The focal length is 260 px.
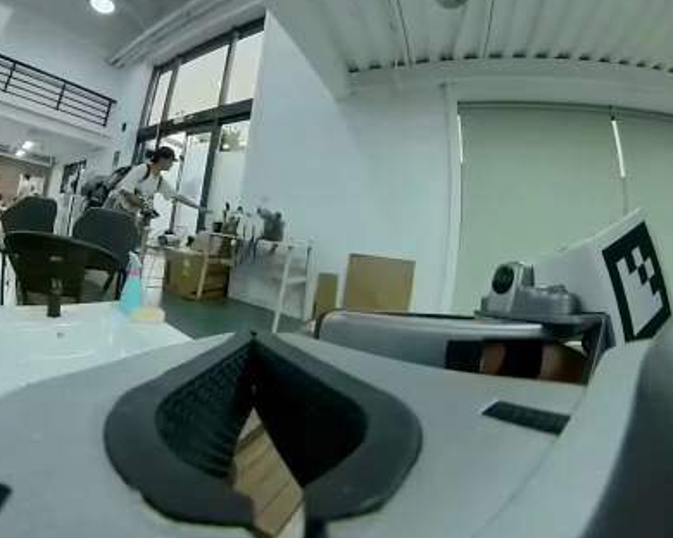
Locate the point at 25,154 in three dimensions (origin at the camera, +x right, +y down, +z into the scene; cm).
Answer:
(-650.6, -211.0, 256.4)

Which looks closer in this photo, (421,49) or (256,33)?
(421,49)

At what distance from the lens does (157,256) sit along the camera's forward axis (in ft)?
9.523

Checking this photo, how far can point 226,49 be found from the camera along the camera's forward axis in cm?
315.1

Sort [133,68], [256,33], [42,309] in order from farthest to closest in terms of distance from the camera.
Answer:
[133,68]
[256,33]
[42,309]

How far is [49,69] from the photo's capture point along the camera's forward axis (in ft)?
6.524

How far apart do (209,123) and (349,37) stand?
104.23 inches

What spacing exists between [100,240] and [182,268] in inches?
45.56

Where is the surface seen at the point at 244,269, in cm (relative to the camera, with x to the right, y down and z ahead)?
(-99.4, 3.4, 275.7)

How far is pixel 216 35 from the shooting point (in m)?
3.152

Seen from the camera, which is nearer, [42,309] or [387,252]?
[42,309]

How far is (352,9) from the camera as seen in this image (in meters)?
1.448

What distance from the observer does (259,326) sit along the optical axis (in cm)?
220.7

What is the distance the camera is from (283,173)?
2737 mm

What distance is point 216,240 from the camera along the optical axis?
8.490 feet

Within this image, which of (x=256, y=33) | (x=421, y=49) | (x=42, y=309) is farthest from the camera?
(x=256, y=33)

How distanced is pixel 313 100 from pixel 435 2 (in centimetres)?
163.6

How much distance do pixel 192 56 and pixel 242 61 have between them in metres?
1.558

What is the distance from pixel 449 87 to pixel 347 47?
3.516 ft

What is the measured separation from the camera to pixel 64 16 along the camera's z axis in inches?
62.57

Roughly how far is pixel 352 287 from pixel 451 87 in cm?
217.1

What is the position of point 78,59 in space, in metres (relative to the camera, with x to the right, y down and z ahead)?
(-5.134, -4.236, 2.430)

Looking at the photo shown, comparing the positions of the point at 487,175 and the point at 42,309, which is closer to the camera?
the point at 42,309
